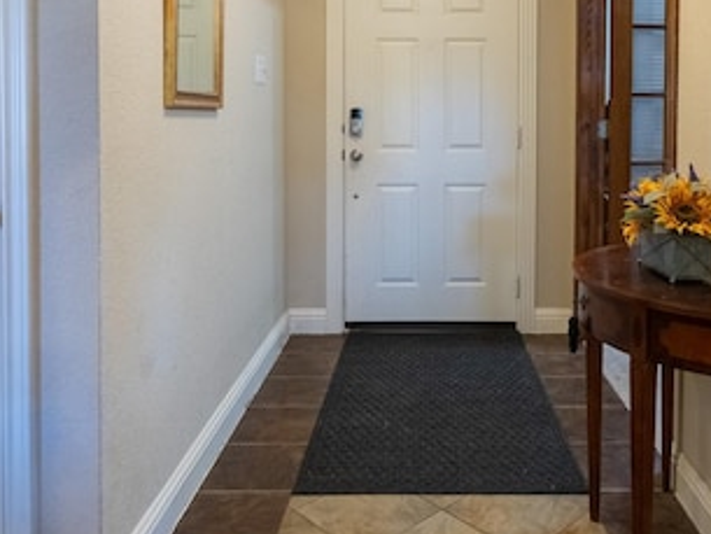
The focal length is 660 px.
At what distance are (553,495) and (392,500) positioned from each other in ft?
1.62

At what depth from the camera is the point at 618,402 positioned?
265 cm

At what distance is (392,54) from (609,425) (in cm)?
207

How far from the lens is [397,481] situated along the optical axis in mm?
2214

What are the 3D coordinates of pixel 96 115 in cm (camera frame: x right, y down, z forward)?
(-56, -34, 151)

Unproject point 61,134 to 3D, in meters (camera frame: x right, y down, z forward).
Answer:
(-0.64, -0.30, 1.52)

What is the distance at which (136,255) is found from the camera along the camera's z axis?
5.74 feet

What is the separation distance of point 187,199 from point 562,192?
6.78 feet

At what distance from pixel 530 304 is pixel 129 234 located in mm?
2352

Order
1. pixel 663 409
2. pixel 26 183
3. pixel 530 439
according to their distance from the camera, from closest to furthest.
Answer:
pixel 26 183
pixel 663 409
pixel 530 439

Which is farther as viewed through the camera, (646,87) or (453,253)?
(453,253)

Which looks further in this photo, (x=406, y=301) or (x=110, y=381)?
(x=406, y=301)

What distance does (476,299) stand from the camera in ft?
11.7

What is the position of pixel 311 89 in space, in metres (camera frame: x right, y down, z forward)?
(-0.22, -0.94, 3.42)

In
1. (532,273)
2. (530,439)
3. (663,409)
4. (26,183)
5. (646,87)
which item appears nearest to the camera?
(26,183)

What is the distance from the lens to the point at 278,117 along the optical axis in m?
3.34

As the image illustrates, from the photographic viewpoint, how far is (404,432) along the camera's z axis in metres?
2.52

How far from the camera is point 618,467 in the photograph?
221 centimetres

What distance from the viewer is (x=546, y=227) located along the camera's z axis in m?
3.43

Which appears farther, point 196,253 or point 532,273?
point 532,273

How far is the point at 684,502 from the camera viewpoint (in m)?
1.96

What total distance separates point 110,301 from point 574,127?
2.49 metres

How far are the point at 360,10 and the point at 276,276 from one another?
143cm
